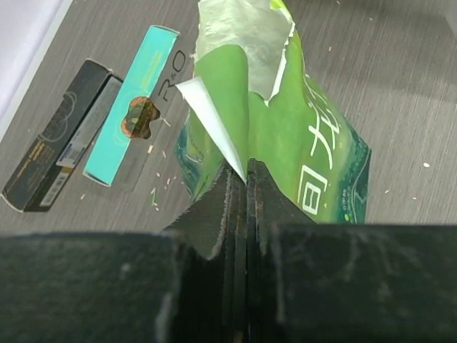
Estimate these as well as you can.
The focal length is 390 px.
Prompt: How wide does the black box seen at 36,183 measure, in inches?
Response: 2.0 inches.

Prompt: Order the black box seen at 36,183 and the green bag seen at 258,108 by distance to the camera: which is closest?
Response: The green bag.

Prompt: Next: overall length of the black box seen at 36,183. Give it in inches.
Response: 7.3 inches.

